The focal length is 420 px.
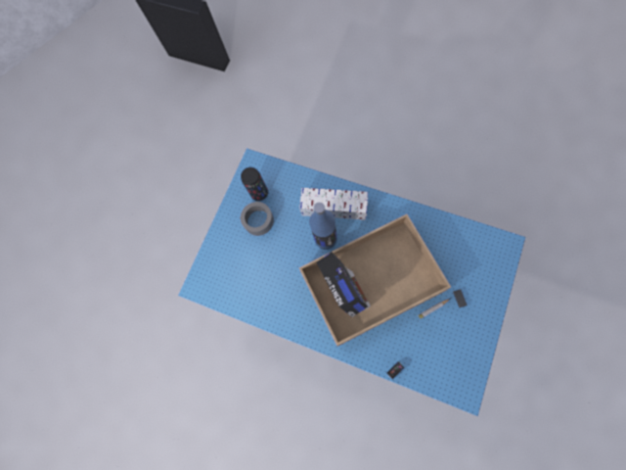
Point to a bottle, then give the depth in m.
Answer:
[323, 227], 1.188 m

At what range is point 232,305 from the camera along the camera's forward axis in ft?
4.459

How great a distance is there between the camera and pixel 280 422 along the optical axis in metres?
1.933

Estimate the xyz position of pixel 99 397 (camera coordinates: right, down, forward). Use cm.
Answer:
(-104.2, 78.9, 203.8)

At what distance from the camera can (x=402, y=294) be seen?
131.9cm

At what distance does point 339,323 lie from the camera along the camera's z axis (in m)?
1.310

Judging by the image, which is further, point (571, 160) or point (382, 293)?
point (571, 160)

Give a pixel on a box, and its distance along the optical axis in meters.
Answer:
(335, 203), 1.350 meters

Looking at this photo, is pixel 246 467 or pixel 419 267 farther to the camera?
pixel 246 467

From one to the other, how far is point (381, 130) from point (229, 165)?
2.855ft

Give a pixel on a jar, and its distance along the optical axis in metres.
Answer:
(254, 183), 1.321 metres

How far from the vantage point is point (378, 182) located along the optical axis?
2.228 meters

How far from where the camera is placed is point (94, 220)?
7.586 ft

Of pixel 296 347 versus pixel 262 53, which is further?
pixel 262 53

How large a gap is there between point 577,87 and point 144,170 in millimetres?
2444

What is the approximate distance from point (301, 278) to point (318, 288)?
0.210ft

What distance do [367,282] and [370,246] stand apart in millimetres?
120

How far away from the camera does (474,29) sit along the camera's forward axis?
2447mm

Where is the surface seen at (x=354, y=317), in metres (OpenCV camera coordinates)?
(0.130, 0.259, 1.311)

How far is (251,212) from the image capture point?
56.71 inches
